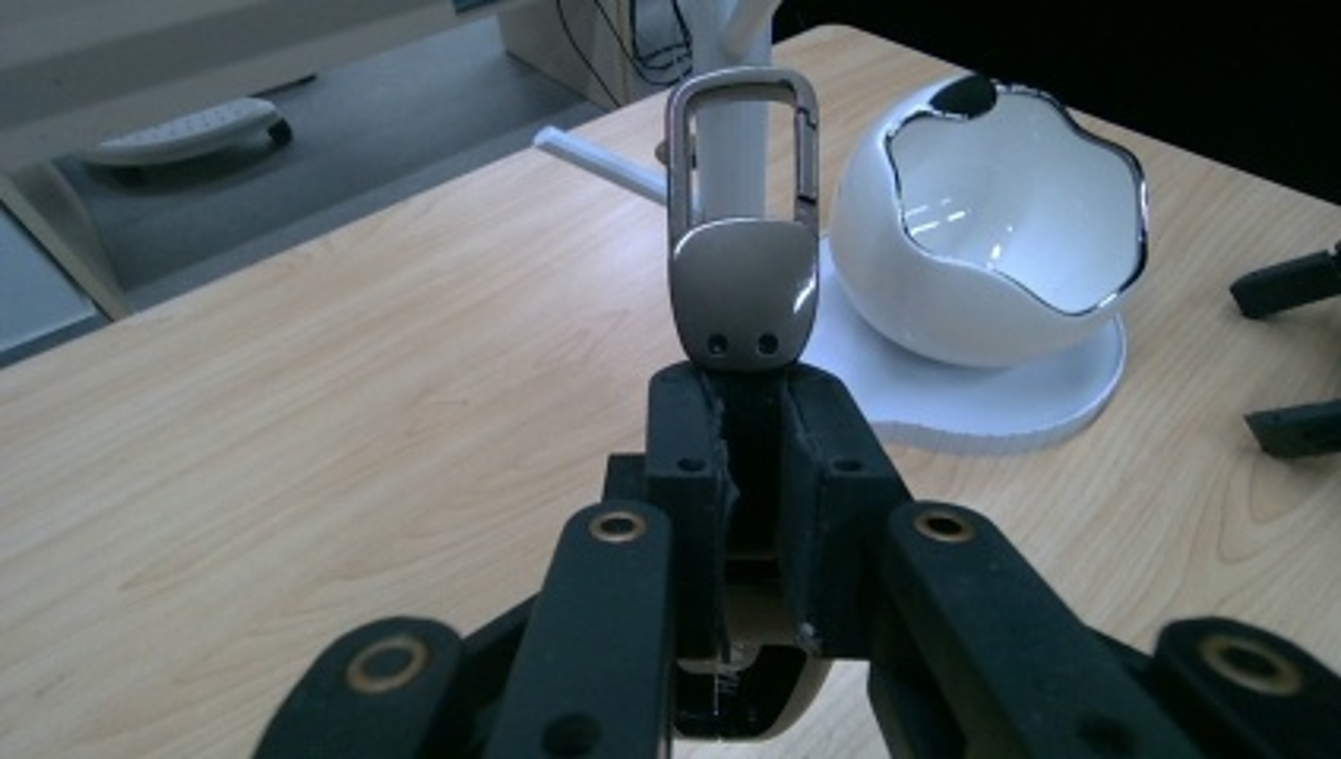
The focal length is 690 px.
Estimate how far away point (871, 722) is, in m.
0.235
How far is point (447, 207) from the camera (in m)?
0.455
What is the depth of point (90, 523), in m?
0.300
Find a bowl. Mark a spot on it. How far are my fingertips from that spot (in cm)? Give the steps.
Where the fingertips would meet: pixel (729, 425), depth ≈ 11.4 cm
Bowl: pixel (988, 200), depth ≈ 34.7 cm
Forward = object depth - fingertip depth = 34.7 - 11.4 = 23.3 cm
Right of the fingertips ≈ 15.1 cm
Down from the fingertips ≈ -9.8 cm
Straight-line distance = sqrt(forward^2 + right^2 + down^2) = sqrt(23.3^2 + 15.1^2 + (-9.8)^2) = 29.4 cm
